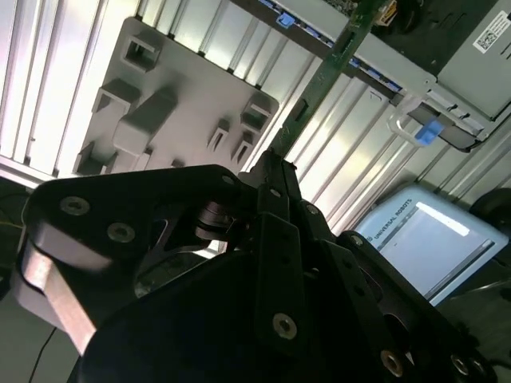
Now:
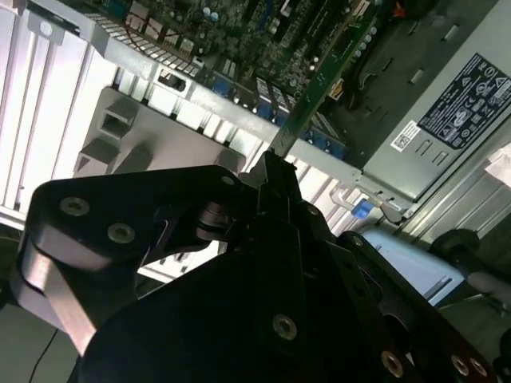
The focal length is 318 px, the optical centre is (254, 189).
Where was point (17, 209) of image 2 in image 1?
[27, 164]
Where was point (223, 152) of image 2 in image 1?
[254, 96]
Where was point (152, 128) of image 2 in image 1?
[177, 68]
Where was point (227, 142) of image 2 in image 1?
[259, 85]
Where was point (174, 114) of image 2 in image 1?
[202, 52]
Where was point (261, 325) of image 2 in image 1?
on the gripper
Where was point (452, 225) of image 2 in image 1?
[496, 183]
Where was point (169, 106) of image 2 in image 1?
[198, 40]
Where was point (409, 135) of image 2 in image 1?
[496, 31]
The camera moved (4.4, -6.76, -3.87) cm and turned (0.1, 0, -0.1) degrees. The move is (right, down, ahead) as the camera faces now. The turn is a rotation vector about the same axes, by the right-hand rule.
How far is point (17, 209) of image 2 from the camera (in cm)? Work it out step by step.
Match in image 1: (27, 164)
Lens distortion: small
With the camera's turn undone = (27, 164) rotated by (-0.1, 0, 0.1) degrees = (27, 164)
Disparity in y = 164 - 209 = -45 px
Pixels from centre = 164 - 189 = -25 px
Depth = (focal length * move down - pixels from centre * move ahead) / disparity = (318 * (-6.76) - (-25) * (-3.87)) / (-45) = (-2149.68 - 96.75) / (-45) = -2246.43 / (-45) = 49.9 cm
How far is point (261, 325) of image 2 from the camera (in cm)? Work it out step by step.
Match in image 1: it moves with the camera, so can't triangulate
Estimated depth: about 6.3 cm
